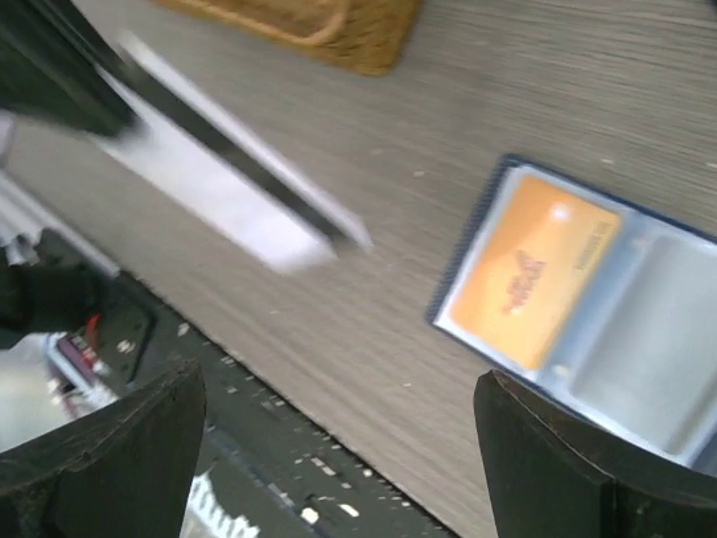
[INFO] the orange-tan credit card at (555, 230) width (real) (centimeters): 5.3
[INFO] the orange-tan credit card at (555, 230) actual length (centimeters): 8.6
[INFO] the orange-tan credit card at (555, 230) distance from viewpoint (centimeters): 28.0
